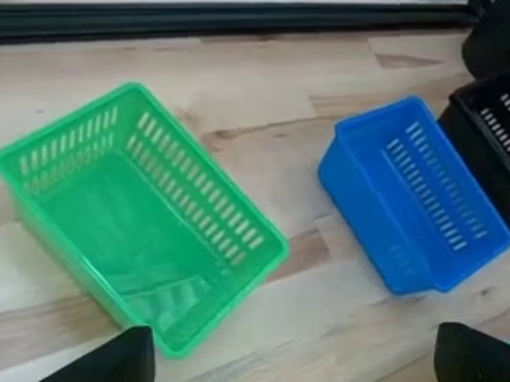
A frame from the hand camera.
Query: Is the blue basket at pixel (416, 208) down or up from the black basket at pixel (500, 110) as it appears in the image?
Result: Down.
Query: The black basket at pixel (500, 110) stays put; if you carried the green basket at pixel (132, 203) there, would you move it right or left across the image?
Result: Right.
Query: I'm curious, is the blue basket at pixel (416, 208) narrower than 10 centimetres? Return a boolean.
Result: False
